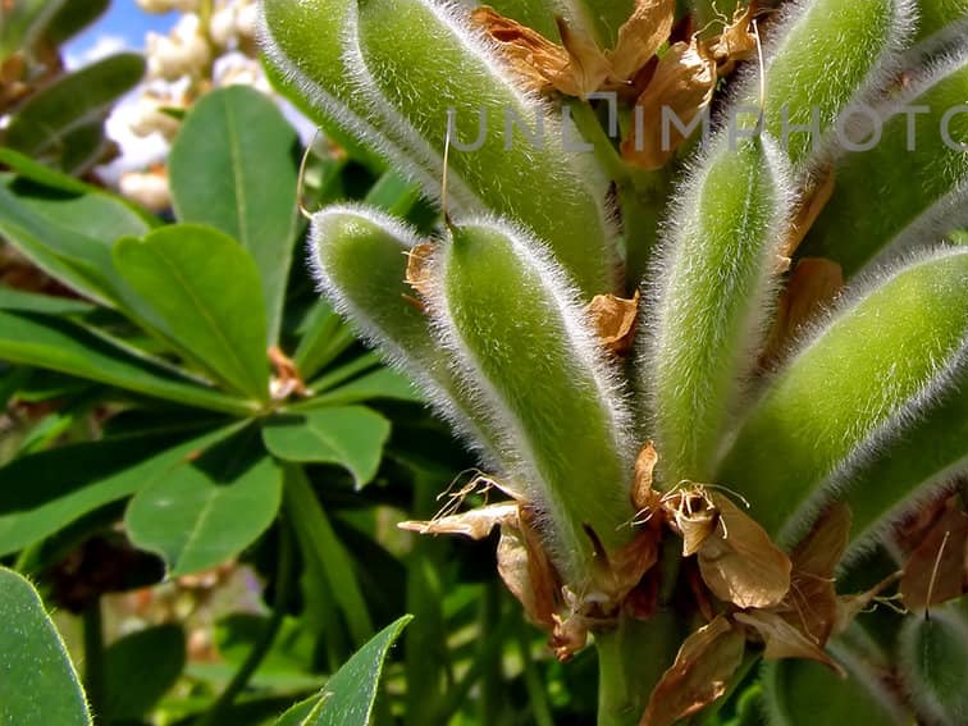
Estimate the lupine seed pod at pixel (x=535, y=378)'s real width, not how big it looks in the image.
about 0.011 meters
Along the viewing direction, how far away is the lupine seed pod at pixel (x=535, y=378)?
about 0.209 meters
